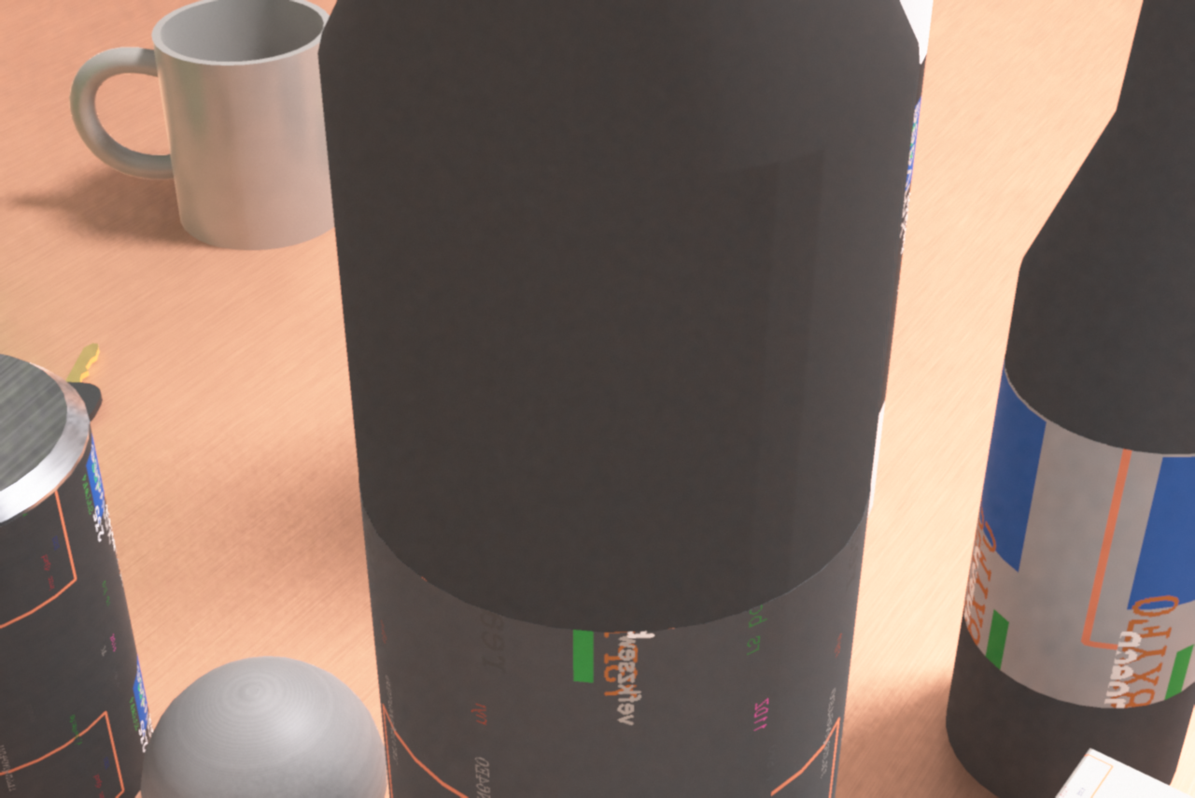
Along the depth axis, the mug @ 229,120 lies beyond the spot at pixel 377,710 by 7 inches.
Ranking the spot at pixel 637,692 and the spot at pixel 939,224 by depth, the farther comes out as the spot at pixel 939,224.
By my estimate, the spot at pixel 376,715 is 18 inches from the camera.
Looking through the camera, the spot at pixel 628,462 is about 10 inches away.
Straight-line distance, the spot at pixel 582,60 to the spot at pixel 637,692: 4 inches.
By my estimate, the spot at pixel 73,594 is 15 inches from the camera.
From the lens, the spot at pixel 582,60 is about 9 inches away.
